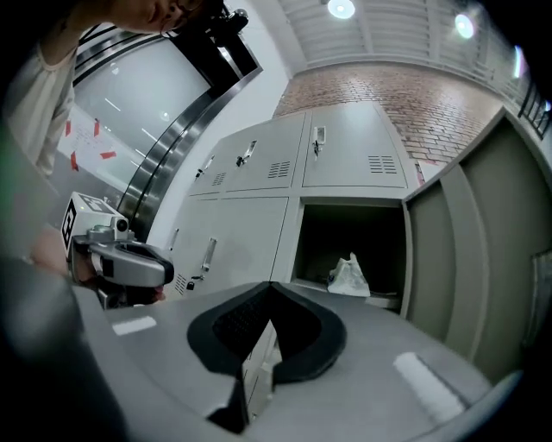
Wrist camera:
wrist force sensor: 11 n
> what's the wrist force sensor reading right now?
the wrist force sensor reads 11 n.
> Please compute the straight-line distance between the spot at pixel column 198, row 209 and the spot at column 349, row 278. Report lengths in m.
0.575 metres
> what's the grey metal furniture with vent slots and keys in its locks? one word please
lockers
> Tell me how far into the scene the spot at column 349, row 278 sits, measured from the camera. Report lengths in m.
0.241 metres
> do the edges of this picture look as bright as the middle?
no, the edges and corners are darkened by heavy vignetting.
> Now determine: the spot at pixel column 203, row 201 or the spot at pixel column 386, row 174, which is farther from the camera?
The spot at pixel column 203, row 201
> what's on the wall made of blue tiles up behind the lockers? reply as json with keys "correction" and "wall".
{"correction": "the wall isn't blue tiles", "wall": "reddish-brown brick"}
